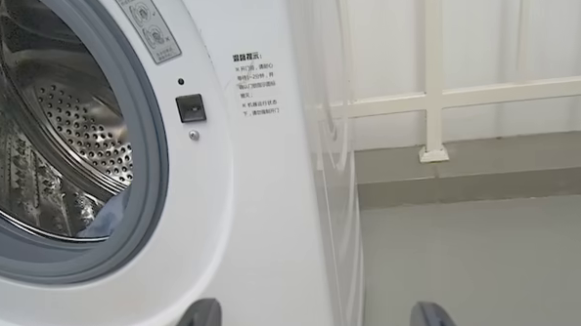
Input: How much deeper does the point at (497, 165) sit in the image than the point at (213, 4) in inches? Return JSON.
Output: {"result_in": 29.8}
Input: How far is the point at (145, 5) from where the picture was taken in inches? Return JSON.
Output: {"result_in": 14.9}
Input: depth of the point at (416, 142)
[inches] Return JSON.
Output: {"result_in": 48.0}
